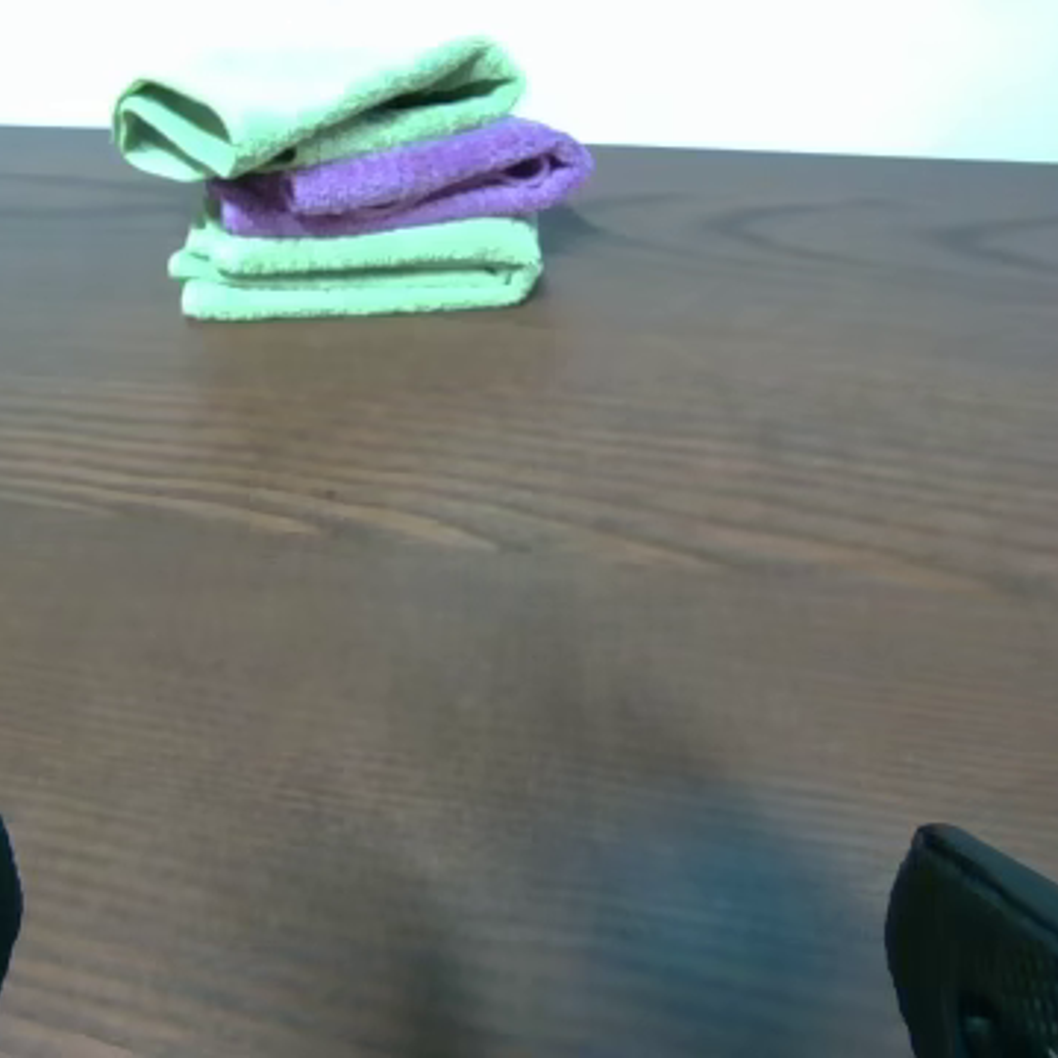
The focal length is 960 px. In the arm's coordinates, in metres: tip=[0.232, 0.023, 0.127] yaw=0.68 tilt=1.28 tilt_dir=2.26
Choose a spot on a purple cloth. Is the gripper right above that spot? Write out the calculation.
Purple cloth: at (501, 171)
Going straight down, the gripper lands: below the image
Error right in the image ≈ 0.022 m
Error up in the image ≈ 0.366 m
Image right, in the arm's axes = (cos(yaw), sin(yaw)) = (cos(0.68), sin(0.68)) = (0.778, 0.629)
Image up, in the arm's axes = (-sin(yaw), cos(yaw)) = (-0.629, 0.778)
Move = error right × image right + error up × image up = 0.022 × (0.778, 0.629) + 0.366 × (-0.629, 0.778) = (-0.213, 0.299) m
Target = tip + move = (0.232, 0.023) + (-0.213, 0.299) = (0.019, 0.322) m
Distance to move = √((-0.213)² + 0.299²) = 0.367 m
Lined up (within 0.02 m)? 0.367 ≥ 0.02, so no
